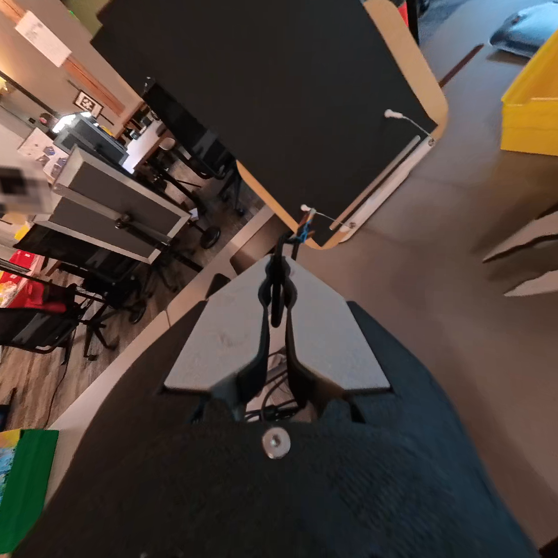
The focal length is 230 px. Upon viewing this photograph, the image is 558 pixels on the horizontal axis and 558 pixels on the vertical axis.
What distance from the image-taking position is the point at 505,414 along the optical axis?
0.288 m

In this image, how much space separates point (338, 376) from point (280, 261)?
72 mm

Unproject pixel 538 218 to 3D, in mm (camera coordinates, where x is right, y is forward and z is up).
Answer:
(289, 260, 67)

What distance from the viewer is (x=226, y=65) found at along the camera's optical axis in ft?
1.132

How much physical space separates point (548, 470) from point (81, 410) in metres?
1.111

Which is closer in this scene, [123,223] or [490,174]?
[490,174]

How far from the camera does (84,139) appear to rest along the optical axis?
1.412 meters

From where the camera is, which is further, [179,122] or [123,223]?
[179,122]

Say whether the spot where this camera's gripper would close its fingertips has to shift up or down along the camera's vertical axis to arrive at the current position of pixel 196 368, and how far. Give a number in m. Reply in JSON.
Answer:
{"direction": "down", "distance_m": 0.041}

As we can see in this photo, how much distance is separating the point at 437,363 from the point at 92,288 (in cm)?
307.5

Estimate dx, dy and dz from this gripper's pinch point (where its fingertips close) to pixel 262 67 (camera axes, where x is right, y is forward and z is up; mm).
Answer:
(-24, 197, 301)

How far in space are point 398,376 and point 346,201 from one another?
0.391 metres

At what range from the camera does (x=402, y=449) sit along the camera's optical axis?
1.93 inches

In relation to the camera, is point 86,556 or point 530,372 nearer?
point 86,556

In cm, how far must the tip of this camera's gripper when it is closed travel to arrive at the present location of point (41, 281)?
244.2

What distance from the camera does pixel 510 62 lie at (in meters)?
0.482

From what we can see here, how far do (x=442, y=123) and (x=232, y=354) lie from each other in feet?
1.771

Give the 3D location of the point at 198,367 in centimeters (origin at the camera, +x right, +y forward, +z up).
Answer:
(-2.4, 6.9, -2.6)

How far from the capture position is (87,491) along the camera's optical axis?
46 mm

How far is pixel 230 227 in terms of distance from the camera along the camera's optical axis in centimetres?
211.0

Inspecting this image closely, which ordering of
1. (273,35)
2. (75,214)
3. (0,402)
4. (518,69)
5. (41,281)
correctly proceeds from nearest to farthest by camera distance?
(273,35), (518,69), (75,214), (41,281), (0,402)

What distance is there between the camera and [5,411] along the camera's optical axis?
3006 mm

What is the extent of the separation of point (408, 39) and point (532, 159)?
0.281 meters

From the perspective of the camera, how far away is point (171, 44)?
13.16 inches

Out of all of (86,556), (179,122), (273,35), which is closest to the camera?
(86,556)

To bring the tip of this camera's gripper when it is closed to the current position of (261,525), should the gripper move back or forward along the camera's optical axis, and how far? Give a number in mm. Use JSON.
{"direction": "back", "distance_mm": 113}

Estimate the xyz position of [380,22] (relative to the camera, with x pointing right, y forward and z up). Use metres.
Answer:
(0.153, 0.353, 0.387)
